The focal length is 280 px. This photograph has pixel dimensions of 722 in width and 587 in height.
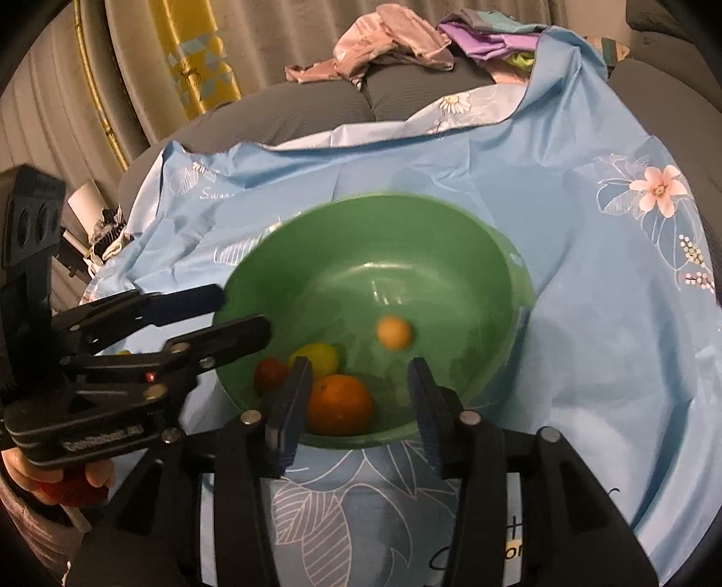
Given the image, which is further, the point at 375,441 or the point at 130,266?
the point at 130,266

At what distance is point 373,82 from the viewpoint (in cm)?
44.6

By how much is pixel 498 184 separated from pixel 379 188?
0.181 metres

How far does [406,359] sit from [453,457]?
144 millimetres

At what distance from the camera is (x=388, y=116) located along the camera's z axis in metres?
0.467

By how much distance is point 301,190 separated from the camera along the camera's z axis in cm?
44.9

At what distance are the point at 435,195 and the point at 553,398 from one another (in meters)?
0.289

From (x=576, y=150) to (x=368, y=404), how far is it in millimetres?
532

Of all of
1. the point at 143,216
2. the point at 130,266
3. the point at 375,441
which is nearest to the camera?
the point at 375,441

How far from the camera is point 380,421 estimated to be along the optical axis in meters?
0.176

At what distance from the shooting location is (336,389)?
0.163 meters

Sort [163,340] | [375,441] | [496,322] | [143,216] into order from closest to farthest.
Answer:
[375,441]
[496,322]
[163,340]
[143,216]

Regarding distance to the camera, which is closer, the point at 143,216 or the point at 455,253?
the point at 455,253

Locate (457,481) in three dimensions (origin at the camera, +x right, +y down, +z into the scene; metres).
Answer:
(0.059, 0.116, 0.138)

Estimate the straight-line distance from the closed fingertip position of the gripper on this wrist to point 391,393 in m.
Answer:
0.073

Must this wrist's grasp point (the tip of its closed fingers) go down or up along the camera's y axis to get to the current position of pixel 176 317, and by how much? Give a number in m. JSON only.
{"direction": "up", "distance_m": 0.023}

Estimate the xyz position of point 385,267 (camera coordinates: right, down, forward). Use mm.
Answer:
(22, -26, 264)

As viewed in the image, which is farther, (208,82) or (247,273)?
(208,82)

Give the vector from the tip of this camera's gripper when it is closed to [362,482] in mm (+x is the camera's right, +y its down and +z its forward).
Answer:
(-1, 85, 22)

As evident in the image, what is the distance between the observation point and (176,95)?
0.680 m

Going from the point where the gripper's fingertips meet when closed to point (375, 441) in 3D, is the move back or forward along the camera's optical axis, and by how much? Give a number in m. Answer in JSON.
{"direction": "back", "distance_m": 0.023}

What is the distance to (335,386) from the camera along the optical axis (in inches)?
6.50

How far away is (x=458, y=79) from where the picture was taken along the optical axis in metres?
0.405

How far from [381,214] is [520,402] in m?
0.190

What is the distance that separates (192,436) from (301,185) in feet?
1.541

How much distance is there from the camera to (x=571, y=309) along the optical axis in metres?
0.198

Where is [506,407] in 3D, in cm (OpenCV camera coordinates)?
(10.0, 7.7, 16.2)
